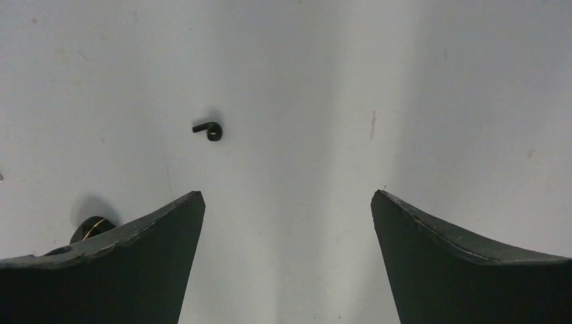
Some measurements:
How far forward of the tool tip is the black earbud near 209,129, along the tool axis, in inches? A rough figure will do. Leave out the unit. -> 5
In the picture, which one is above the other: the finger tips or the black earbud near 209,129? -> the black earbud near 209,129
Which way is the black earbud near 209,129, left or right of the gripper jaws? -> left
